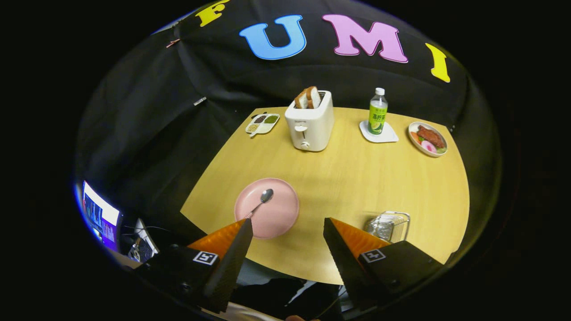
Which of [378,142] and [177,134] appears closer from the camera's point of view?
[378,142]

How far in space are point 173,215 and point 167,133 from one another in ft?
2.118

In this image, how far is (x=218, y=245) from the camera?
8.5 centimetres

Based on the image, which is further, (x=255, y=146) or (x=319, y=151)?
(x=255, y=146)

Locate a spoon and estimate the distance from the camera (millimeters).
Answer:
(263, 200), 419 millimeters

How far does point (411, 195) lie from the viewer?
0.993ft

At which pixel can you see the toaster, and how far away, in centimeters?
(310, 120), 39.5 centimeters

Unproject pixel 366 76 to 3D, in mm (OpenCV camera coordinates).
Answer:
(352, -473, 475)

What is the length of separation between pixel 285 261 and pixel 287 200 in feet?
0.643

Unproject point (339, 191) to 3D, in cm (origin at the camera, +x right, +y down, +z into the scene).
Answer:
(13.9, 8.1, 38.8)

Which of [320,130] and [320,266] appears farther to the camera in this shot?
[320,130]

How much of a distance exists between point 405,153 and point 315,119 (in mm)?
357

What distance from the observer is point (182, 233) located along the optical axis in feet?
2.574

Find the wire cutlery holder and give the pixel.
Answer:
(388, 224)

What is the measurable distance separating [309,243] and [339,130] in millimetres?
480

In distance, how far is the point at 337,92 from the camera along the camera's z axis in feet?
2.043

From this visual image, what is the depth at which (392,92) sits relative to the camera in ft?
1.576

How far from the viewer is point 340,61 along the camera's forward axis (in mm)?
455

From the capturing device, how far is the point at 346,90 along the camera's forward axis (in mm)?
592

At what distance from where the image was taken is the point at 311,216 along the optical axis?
0.361 meters

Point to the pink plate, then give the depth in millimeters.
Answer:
[277,219], 375 millimeters

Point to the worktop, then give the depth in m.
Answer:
(357, 178), 0.398 m
